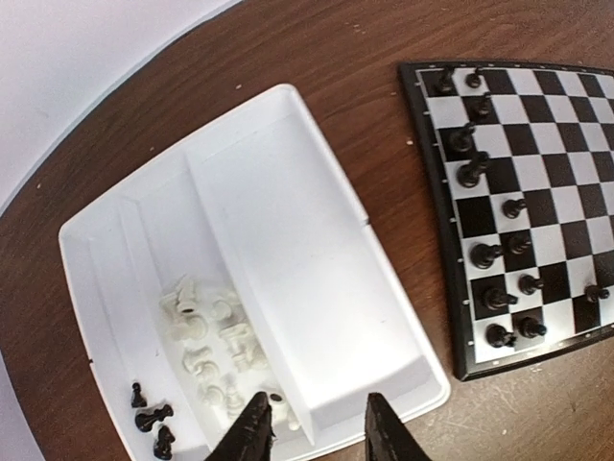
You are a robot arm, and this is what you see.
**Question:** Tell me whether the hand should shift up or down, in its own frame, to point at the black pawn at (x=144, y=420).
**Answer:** down

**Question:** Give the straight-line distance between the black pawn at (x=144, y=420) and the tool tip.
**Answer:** 24.1 centimetres

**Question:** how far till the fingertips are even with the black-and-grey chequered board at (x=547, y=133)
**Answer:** 19.1 centimetres

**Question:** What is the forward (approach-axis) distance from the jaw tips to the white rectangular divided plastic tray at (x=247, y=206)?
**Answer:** 19.5 centimetres

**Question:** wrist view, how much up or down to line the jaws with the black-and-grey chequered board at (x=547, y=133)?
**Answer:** 7.9 centimetres up

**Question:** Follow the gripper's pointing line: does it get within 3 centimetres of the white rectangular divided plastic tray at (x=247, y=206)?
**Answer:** no

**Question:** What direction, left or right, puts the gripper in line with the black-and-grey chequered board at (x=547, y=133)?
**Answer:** right

